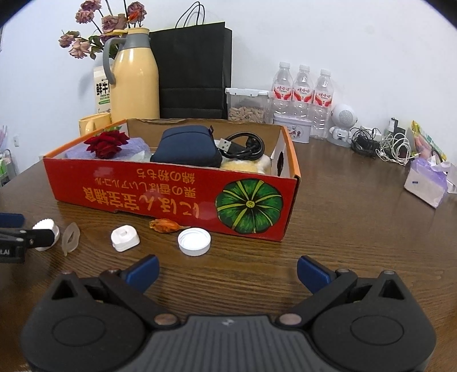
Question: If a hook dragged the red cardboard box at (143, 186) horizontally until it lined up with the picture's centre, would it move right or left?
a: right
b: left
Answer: a

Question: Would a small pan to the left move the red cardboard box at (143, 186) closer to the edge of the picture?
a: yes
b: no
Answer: b

